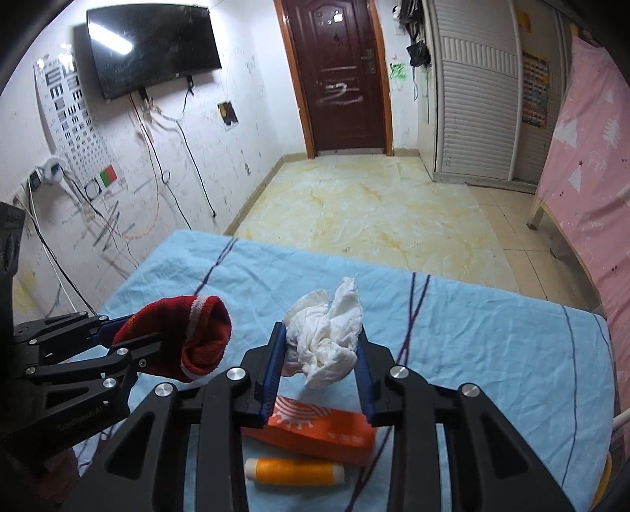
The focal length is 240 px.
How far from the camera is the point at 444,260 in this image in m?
1.18

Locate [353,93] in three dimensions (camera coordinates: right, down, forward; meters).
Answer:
(0.352, -1.678, 1.848)

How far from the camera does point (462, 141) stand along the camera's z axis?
1432mm

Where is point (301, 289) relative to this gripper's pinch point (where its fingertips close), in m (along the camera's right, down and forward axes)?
(-0.015, -0.018, 0.080)

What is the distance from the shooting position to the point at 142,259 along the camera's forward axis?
34.79 inches

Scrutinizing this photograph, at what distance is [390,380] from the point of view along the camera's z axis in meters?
0.07

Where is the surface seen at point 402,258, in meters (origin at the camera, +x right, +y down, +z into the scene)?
(0.457, -0.052, 1.236)

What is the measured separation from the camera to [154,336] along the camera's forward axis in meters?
0.12

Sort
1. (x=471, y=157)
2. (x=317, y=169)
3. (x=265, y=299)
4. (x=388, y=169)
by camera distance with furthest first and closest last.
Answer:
(x=317, y=169), (x=388, y=169), (x=471, y=157), (x=265, y=299)

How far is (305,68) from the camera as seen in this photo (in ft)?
5.65

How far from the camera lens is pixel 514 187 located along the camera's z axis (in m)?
1.52

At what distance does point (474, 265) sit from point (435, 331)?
48.29 inches

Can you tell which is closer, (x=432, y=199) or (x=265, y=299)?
(x=265, y=299)

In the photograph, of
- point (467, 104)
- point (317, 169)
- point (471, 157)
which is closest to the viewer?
point (467, 104)

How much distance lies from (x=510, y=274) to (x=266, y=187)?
2010 millimetres

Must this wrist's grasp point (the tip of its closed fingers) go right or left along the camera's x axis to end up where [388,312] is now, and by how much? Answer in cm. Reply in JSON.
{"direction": "right", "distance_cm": 5.5}

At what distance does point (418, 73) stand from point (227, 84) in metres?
1.52

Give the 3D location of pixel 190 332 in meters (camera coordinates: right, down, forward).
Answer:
(-0.076, 0.038, 0.128)

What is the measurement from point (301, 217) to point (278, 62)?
1631 millimetres

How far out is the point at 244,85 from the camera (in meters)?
1.52

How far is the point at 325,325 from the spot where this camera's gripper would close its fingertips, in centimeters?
2.7

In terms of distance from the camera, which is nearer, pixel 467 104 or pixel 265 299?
pixel 265 299

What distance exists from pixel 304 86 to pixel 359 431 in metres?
2.57

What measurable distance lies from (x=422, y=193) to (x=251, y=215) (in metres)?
1.32

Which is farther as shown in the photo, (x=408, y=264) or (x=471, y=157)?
(x=471, y=157)

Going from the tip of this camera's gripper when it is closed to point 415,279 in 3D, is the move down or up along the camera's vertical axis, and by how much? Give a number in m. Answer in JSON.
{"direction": "up", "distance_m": 0.028}

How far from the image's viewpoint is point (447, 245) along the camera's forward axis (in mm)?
1242
